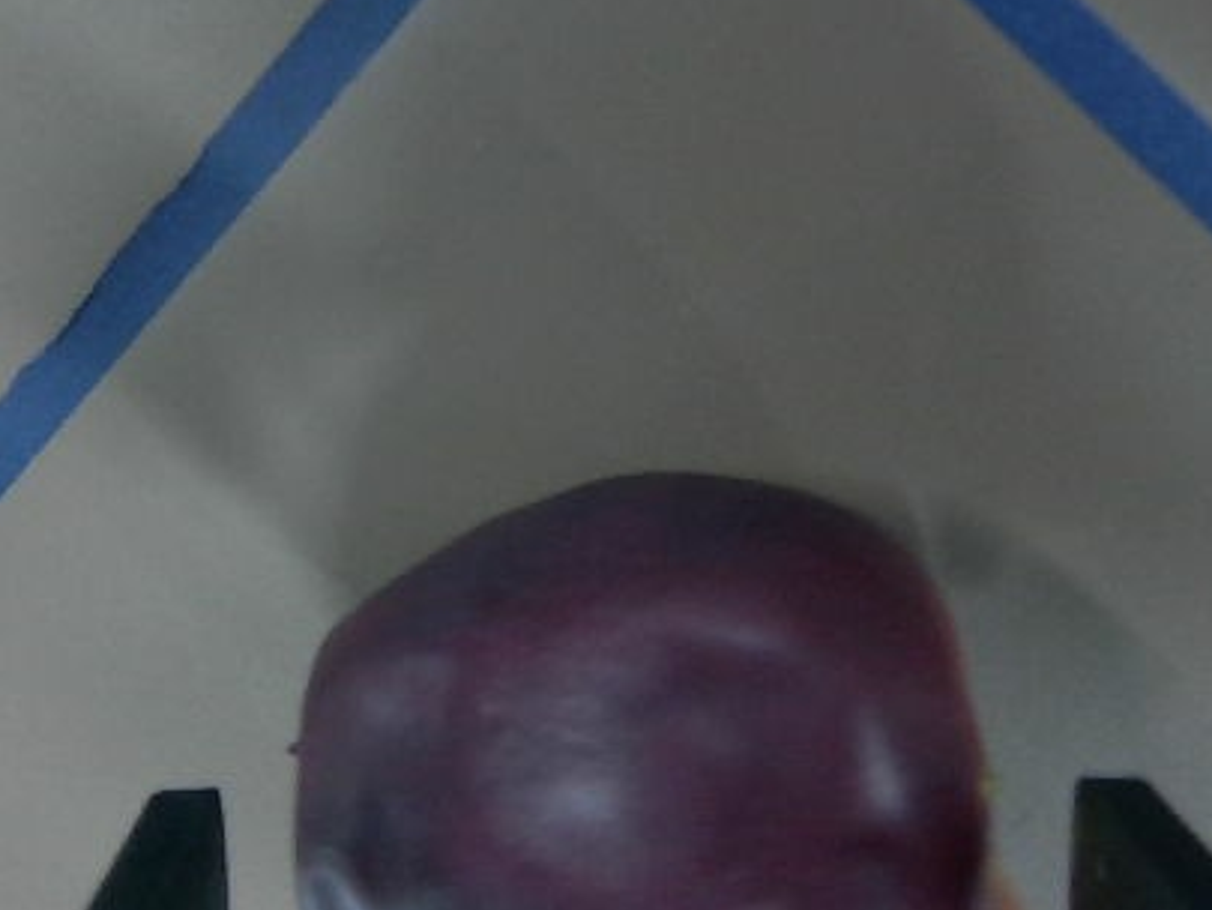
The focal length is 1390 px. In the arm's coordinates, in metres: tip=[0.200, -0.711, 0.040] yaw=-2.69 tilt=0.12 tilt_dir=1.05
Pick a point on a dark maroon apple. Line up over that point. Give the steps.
Dark maroon apple: pixel (638, 758)
Going straight down, the gripper lands at: (640, 787)
Offset right in the image ≈ 0.000 m
Offset up in the image ≈ 0.003 m
Image right, in the arm's axes = (cos(yaw), sin(yaw)) = (cos(-2.69), sin(-2.69)) = (-0.900, -0.436)
Image up, in the arm's axes = (-sin(yaw), cos(yaw)) = (0.436, -0.900)
Move = offset right × image right + offset up × image up = 0.000 × (-0.900, -0.436) + 0.003 × (0.436, -0.900) = (0.001, -0.003) m
Goal = tip + move = (0.200, -0.711) + (0.001, -0.003) = (0.201, -0.714) m
Length of the move = √(0.001² + (-0.003)²) = 0.003 m
Lined up to begin with (within 0.02 m)? 0.003 < 0.02, so yes
